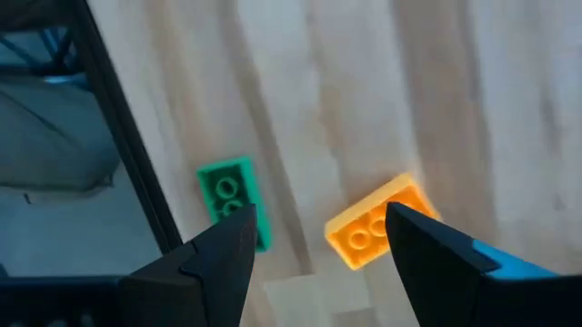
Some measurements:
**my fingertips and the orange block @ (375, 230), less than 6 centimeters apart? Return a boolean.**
false

